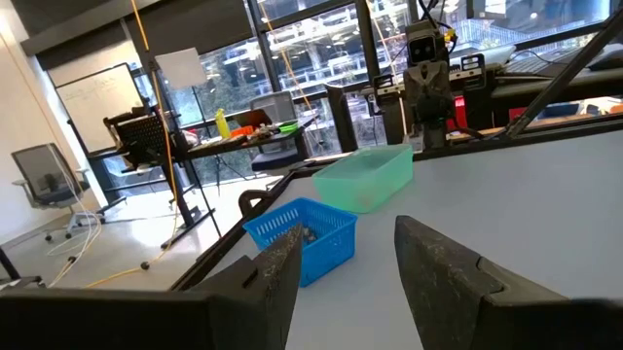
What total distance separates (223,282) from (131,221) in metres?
4.23

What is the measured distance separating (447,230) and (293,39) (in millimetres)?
3363

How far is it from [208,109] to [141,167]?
1.44m

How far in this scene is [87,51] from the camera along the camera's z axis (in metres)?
3.56

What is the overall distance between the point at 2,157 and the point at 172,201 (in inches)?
72.91

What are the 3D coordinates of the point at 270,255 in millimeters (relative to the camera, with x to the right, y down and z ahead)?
(-11, 19, 76)

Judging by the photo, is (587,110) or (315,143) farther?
(315,143)

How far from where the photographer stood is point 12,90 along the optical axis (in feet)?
11.35

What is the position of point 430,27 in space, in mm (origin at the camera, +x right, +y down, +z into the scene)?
(206, -266, 553)

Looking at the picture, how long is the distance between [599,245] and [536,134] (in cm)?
39.0

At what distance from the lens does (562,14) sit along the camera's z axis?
2.85 meters

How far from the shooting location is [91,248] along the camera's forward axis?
125.93 inches

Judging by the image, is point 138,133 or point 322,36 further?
point 322,36

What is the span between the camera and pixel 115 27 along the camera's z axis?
344.9 cm

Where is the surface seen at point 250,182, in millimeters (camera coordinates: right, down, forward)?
(-778, 52, 3862)

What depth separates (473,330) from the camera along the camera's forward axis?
0.197 ft

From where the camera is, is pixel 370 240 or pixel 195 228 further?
pixel 195 228

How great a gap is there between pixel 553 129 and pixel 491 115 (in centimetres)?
35.7

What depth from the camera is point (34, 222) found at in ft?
11.97

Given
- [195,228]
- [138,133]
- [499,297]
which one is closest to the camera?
[499,297]

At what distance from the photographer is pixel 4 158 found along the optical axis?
3436mm

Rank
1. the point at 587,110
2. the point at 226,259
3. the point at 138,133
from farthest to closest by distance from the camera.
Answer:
the point at 138,133 > the point at 587,110 > the point at 226,259

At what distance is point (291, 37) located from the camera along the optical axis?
3.38 meters
